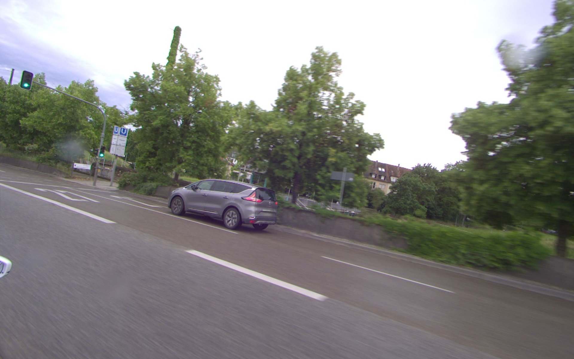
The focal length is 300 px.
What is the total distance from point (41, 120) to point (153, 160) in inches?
589

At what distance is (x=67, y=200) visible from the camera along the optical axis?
1034cm

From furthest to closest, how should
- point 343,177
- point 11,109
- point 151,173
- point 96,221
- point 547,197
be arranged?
point 11,109 > point 151,173 > point 343,177 > point 547,197 > point 96,221

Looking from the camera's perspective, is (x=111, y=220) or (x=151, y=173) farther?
(x=151, y=173)

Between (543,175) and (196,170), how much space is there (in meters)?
16.3

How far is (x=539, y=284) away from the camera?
8286 millimetres

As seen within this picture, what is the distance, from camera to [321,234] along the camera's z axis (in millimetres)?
11965

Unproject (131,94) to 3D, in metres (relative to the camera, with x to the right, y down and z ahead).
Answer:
(-9.02, -5.11, 16.93)

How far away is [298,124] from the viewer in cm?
1323

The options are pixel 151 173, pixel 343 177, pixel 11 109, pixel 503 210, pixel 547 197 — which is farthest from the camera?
pixel 11 109

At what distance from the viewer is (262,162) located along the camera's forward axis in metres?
13.6

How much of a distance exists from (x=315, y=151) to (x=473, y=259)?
25.5 feet

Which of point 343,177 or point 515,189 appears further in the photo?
point 343,177

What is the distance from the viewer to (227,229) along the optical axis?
10134 mm

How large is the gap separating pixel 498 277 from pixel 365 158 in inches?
339

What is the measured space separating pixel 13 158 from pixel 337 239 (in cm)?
3843

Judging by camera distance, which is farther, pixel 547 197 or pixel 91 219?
pixel 547 197

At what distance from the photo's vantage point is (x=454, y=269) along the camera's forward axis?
896cm

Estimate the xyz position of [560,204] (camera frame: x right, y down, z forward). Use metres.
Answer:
(8.00, 0.47, 8.69)

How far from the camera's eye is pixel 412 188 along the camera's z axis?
72.0 meters

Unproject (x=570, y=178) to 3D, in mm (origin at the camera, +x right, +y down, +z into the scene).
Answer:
(7809, -239, 8175)

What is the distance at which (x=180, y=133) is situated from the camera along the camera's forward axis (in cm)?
1924

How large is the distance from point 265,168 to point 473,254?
9027 mm
